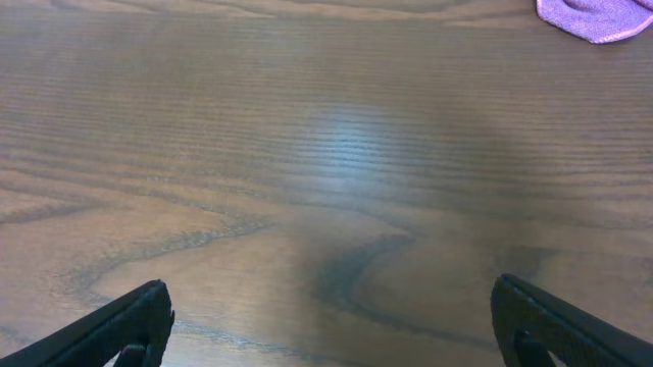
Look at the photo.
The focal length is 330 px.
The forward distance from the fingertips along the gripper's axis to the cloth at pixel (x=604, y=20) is 19cm.
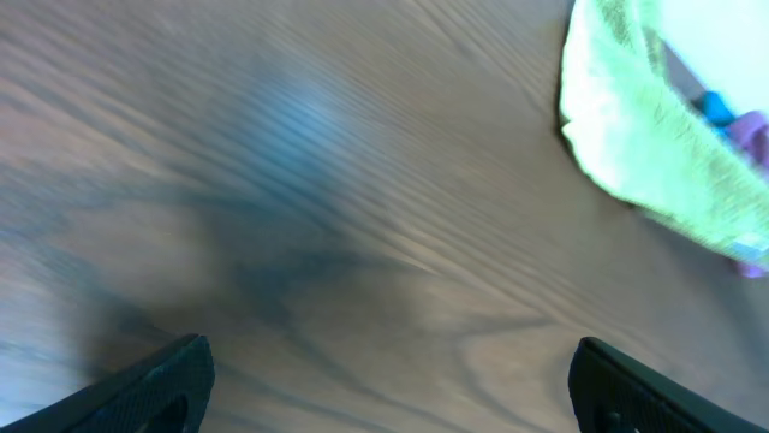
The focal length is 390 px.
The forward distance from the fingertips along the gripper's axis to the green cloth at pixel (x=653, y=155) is 29cm.
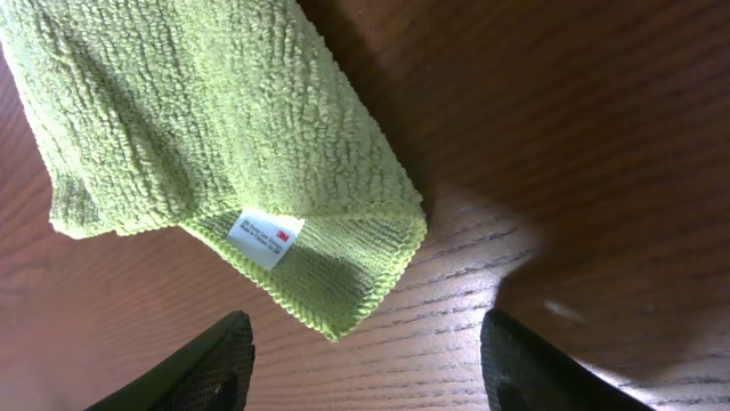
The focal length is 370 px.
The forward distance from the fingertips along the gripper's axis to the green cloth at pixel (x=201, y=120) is 3cm.
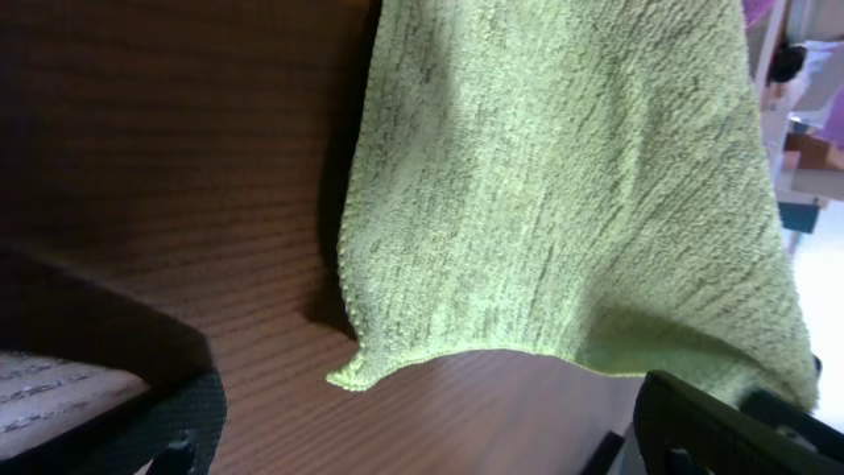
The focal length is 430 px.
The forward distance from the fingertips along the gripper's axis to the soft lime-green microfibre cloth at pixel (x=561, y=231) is 12cm.
